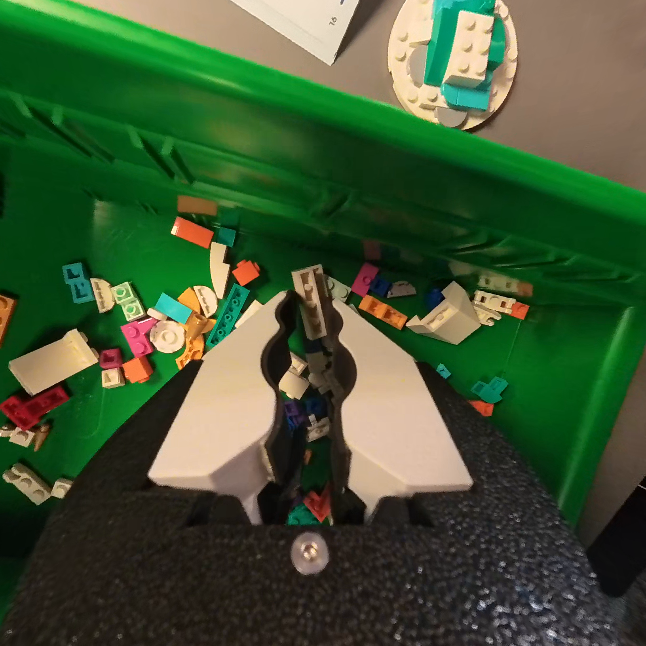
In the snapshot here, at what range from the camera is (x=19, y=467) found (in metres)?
0.141

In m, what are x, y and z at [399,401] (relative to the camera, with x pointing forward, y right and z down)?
(0.082, 0.019, 0.020)

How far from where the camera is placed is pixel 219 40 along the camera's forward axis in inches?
5.50

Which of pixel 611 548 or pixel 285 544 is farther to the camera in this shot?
pixel 611 548

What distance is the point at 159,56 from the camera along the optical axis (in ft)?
0.164

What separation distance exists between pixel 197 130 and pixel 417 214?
0.058 meters

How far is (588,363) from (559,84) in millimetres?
141

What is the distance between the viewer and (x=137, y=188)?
0.363 ft

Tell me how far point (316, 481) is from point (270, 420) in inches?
4.76

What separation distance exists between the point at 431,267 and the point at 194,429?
11.7cm

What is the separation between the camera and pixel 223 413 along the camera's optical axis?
0.249 feet

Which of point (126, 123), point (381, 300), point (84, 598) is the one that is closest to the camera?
point (84, 598)

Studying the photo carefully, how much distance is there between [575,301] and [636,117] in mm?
117

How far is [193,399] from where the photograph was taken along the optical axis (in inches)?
3.12

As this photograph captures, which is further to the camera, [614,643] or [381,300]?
[381,300]

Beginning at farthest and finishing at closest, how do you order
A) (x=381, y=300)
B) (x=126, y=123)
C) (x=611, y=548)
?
(x=611, y=548), (x=381, y=300), (x=126, y=123)

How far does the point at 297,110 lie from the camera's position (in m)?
0.056

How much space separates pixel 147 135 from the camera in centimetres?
7.3

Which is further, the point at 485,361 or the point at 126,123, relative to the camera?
the point at 485,361

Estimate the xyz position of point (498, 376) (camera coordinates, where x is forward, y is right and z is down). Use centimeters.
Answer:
(19.0, 10.1, 3.2)

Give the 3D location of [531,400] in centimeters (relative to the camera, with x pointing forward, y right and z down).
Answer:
(17.1, 10.8, 4.1)

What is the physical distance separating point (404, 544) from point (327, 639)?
0.017 metres

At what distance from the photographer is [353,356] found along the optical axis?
9.6 centimetres
